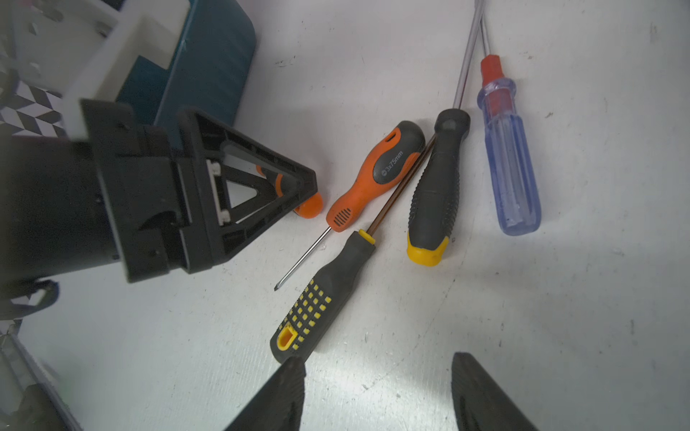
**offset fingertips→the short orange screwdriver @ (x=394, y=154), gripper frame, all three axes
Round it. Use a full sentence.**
To touch the short orange screwdriver @ (x=394, y=154), the robot must shift its gripper 2 cm to the right, 6 cm up and 9 cm forward.

